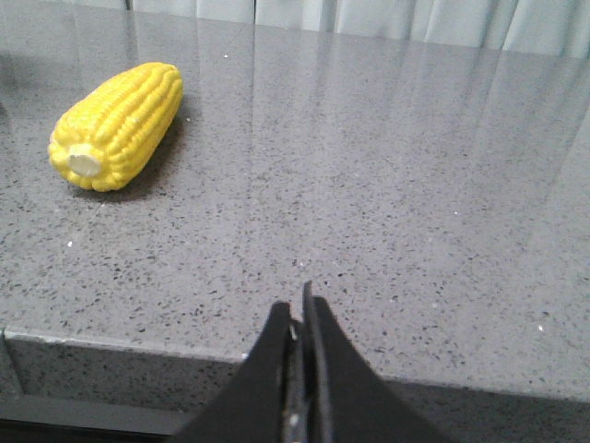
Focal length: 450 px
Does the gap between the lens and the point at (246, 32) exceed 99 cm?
No
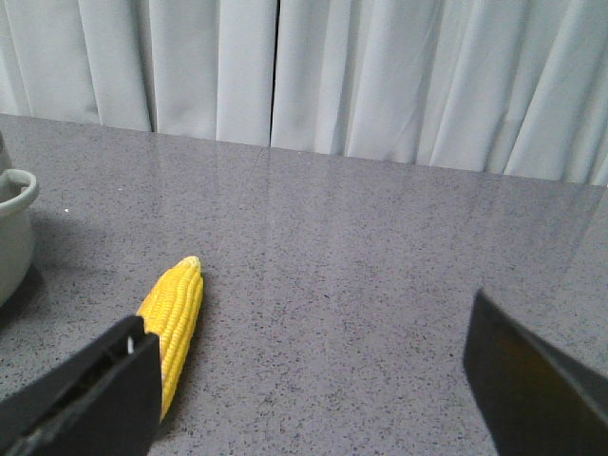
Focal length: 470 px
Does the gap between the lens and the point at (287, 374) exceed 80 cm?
No
